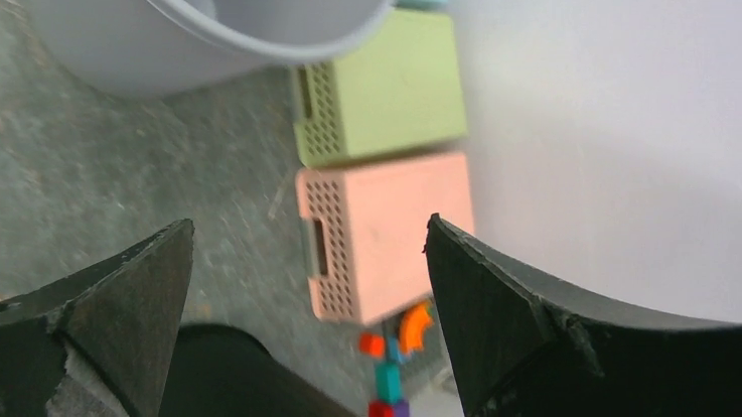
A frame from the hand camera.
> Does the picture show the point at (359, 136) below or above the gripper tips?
above
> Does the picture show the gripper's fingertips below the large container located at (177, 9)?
yes
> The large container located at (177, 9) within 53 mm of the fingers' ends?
no
